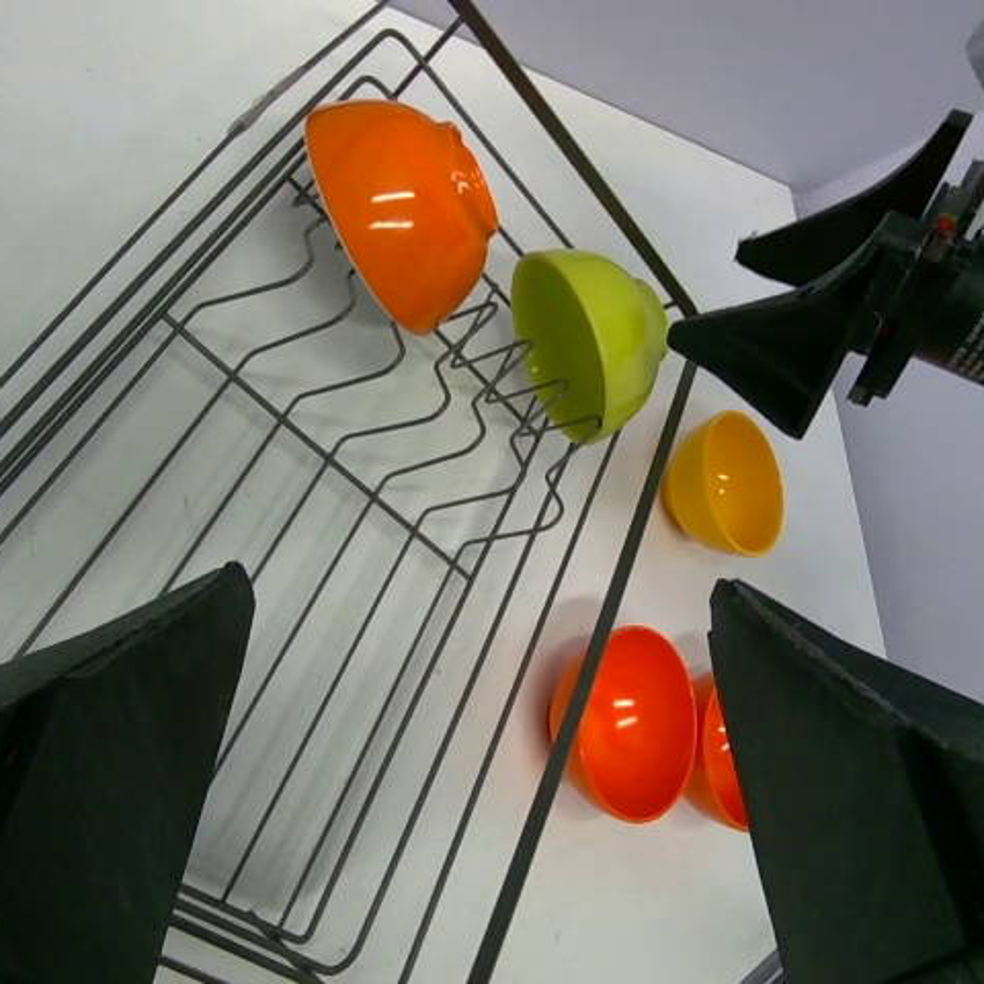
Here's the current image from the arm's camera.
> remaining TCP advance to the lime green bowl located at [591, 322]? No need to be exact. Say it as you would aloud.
two hundred forty-four millimetres
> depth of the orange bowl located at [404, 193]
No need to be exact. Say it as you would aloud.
three hundred forty-four millimetres
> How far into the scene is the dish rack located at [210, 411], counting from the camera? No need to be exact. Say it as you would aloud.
three hundred eighty millimetres
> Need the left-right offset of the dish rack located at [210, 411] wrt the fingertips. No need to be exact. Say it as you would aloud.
one hundred thirty-nine millimetres to the left
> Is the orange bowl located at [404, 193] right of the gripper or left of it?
left
